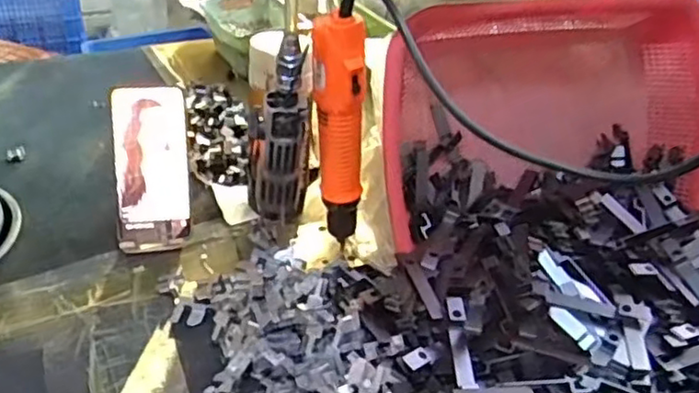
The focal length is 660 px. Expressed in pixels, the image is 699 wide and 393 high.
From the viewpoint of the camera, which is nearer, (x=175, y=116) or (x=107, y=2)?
(x=175, y=116)

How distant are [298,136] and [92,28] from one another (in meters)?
2.441

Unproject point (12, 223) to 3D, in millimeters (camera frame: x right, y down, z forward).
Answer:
(-334, 27, 658)

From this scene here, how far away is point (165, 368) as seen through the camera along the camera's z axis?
584 mm

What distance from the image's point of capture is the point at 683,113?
74.0cm

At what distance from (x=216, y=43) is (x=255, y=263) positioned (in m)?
0.663

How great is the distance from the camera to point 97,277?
0.689 m

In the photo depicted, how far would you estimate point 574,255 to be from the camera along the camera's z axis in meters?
0.648

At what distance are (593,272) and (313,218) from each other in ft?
1.005

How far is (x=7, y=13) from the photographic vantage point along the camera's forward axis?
2340mm

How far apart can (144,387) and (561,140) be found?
0.561m

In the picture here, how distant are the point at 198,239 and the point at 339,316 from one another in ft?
0.768

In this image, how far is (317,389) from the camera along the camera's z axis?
1.757ft

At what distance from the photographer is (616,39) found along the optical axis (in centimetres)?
75.6

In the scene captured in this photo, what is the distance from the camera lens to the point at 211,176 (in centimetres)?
85.5

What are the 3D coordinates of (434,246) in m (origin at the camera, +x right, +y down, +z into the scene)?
(0.083, 0.049, 0.649)

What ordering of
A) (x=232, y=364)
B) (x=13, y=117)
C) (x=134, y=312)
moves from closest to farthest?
(x=232, y=364), (x=134, y=312), (x=13, y=117)

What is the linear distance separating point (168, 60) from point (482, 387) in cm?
85.0

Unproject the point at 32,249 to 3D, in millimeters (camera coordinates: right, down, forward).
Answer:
(-346, 58, 725)

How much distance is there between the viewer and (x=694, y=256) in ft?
2.144

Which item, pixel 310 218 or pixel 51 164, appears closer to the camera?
pixel 310 218

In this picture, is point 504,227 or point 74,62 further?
point 74,62

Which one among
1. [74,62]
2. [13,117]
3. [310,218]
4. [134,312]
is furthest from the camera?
[74,62]
